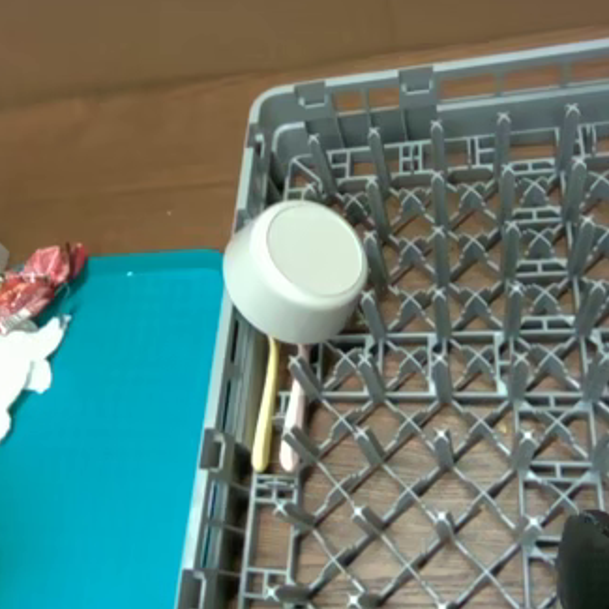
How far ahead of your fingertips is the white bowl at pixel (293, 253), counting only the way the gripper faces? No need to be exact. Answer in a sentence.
The remaining forward travel before the fingers are even with the white bowl at pixel (293, 253) is 0.36 m.
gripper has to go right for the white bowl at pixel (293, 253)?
yes
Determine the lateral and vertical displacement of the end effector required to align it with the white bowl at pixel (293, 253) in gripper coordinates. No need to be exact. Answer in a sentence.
To center the white bowl at pixel (293, 253) on the tool axis, the gripper moves 0.01 m to the right and 0.07 m down.
